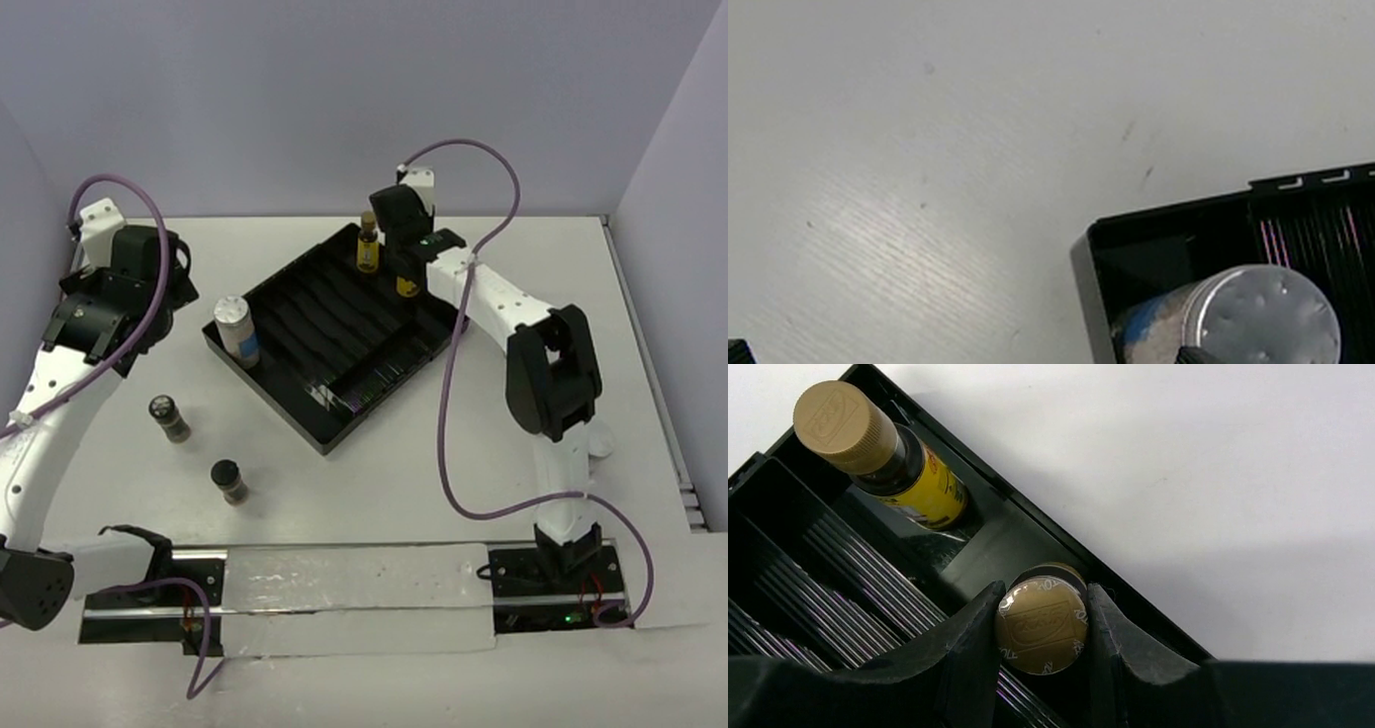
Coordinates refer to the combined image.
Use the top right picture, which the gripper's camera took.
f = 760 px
how far left-right is the white-lidded bottle at pixel (1252, 339) relative to the hand
Measure in mm. Answer in a sentence.
Answer: For the fingers to line up with the white-lidded bottle at pixel (1252, 339), the hand should shift 102 mm to the right.
In the approach direction, what's the distance between the fingertips and the white-lidded bottle at pixel (1252, 339)? Measure in mm. Answer in a sentence.
Answer: The along-axis distance from the fingertips to the white-lidded bottle at pixel (1252, 339) works out to 76 mm.
